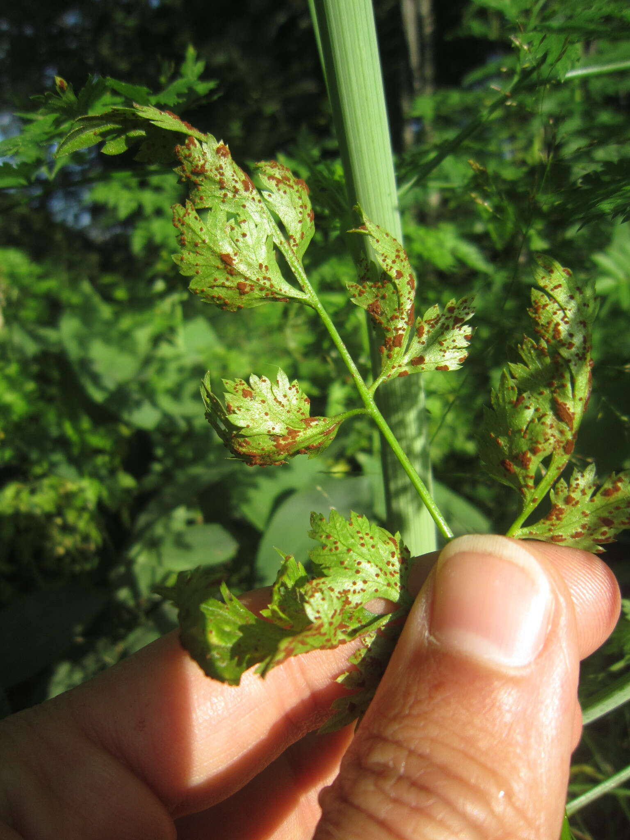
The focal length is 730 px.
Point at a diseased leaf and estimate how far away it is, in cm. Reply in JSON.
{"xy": [542, 388], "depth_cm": 9.0}
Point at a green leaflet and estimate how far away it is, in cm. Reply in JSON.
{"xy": [307, 610], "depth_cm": 8.2}
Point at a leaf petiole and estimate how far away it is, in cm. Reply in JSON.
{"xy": [360, 381], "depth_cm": 8.9}
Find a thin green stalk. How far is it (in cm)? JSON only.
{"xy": [539, 493], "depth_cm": 9.2}
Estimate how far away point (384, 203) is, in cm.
10.1
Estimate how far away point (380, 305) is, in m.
0.09
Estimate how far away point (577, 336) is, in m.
0.09
